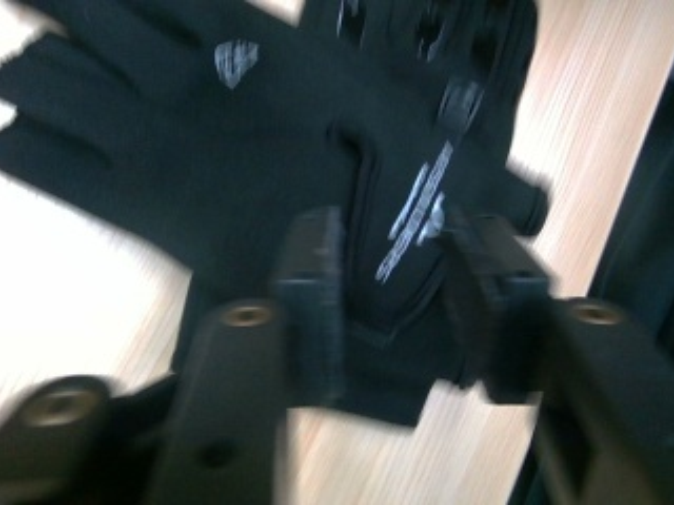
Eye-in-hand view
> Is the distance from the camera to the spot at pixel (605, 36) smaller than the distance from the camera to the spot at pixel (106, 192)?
No.
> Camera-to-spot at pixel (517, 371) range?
8.4 centimetres.
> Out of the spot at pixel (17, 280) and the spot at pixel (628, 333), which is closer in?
The spot at pixel (628, 333).
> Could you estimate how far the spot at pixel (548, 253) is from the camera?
19.2 centimetres.
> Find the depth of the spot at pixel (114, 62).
15.8 centimetres.
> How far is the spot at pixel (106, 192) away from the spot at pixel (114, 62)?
4.5 centimetres.
